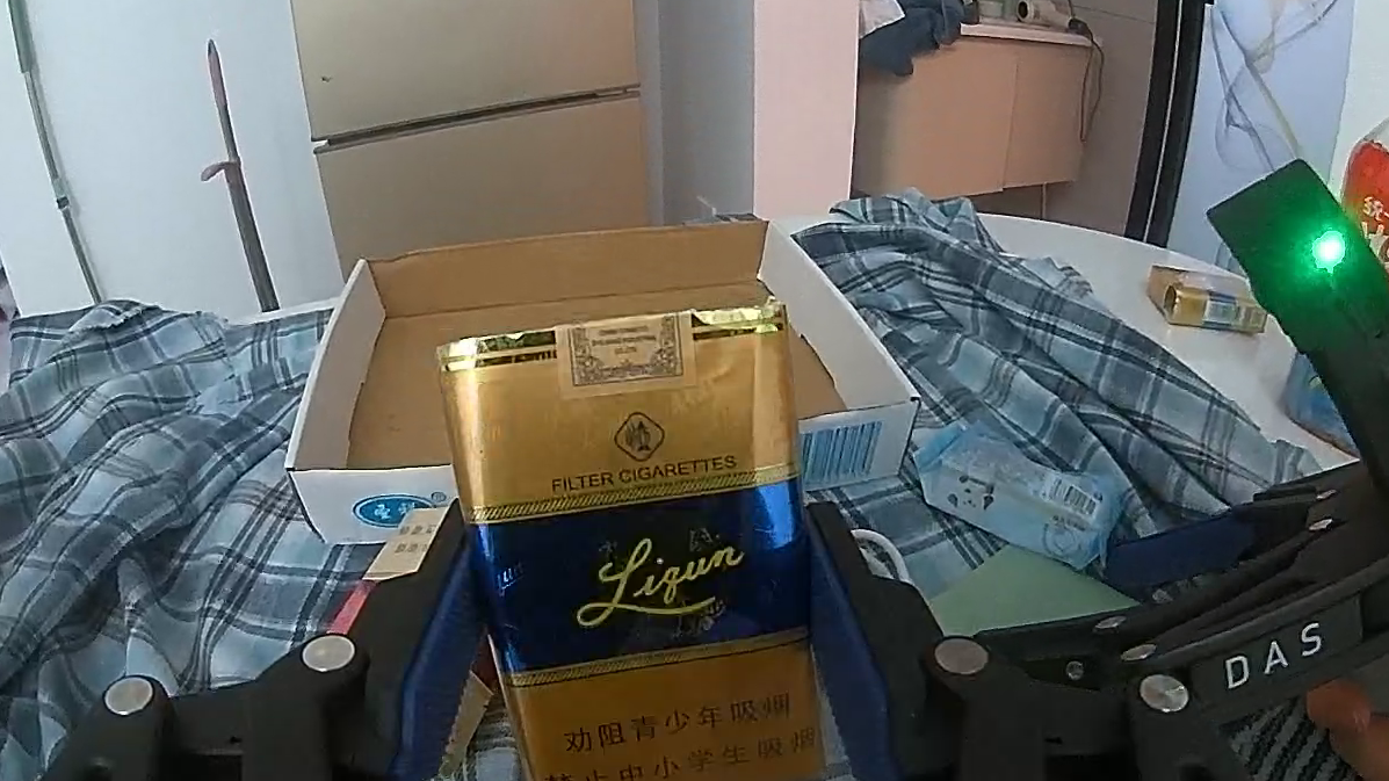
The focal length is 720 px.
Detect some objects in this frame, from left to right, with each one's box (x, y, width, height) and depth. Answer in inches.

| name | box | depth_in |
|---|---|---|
| white cardboard box | [288, 222, 630, 321] | 12.0 |
| gold can | [1148, 266, 120, 68] | 14.4 |

